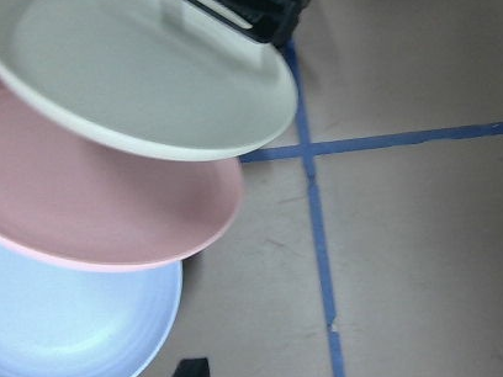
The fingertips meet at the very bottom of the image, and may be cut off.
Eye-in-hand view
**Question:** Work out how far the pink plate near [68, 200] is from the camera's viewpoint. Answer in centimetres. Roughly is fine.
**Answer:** 36 centimeters

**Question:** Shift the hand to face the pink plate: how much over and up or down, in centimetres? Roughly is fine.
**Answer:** left by 18 centimeters, then up by 1 centimeter

